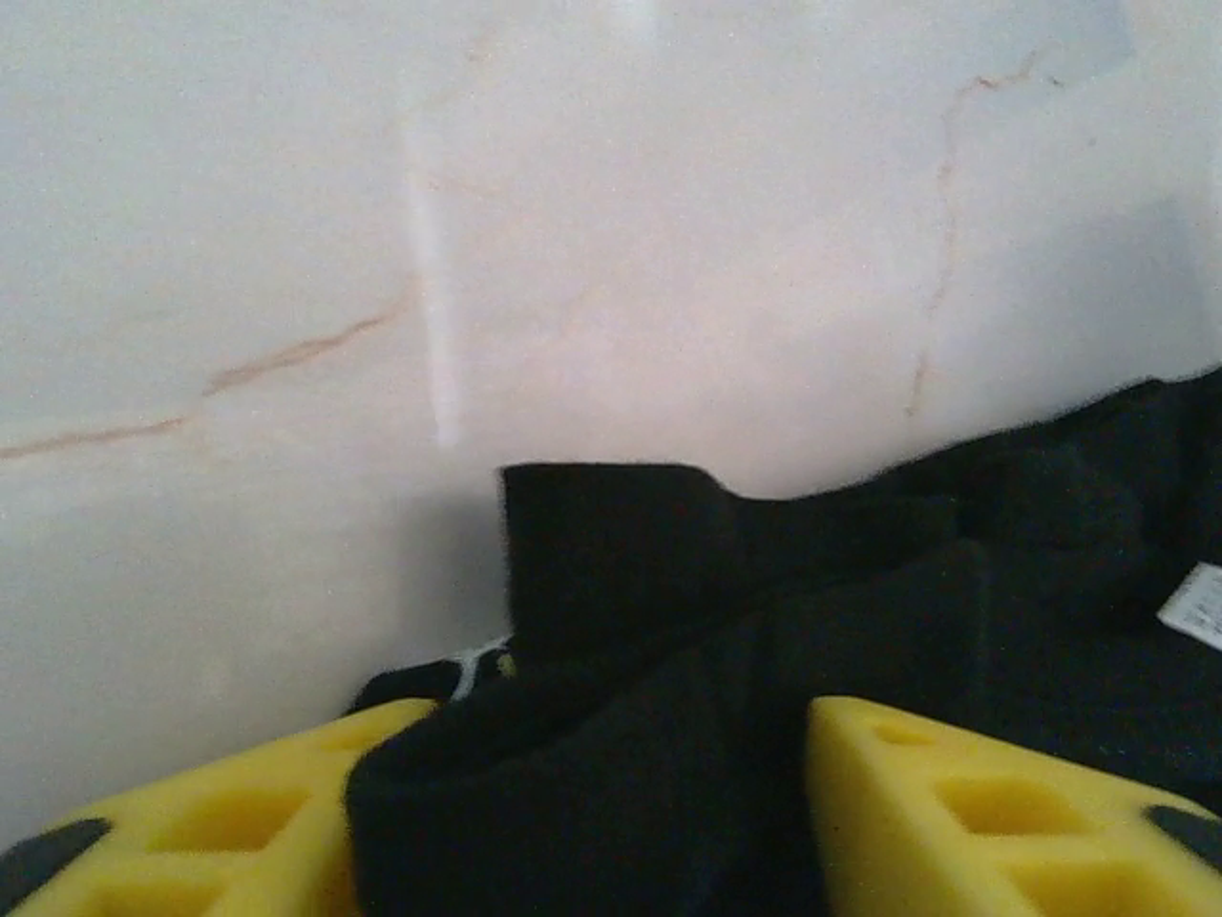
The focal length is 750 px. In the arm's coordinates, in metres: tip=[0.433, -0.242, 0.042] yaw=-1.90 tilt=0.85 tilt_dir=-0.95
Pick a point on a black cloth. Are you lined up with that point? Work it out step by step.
Black cloth: pixel (1100, 526)
Spot straight below the gripper: (624, 737)
Gap right in the picture ≈ 0.128 m
Gap up in the picture ≈ 0.033 m
Picture right, in the arm's axes = (cos(yaw), sin(yaw)) = (cos(-1.90), sin(-1.90)) = (-0.323, -0.946)
Picture up, in the arm's axes = (-sin(yaw), cos(yaw)) = (0.946, -0.323)
Move = gap right × picture right + gap up × picture up = 0.128 × (-0.323, -0.946) + 0.033 × (0.946, -0.323) = (-0.010, -0.132) m
Goal = tip + move = (0.433, -0.242) + (-0.010, -0.132) = (0.423, -0.374) m
Length of the move = √((-0.010)² + (-0.132)²) = 0.132 m
Lined up (within 0.02 m)? 0.132 ≥ 0.02, so no
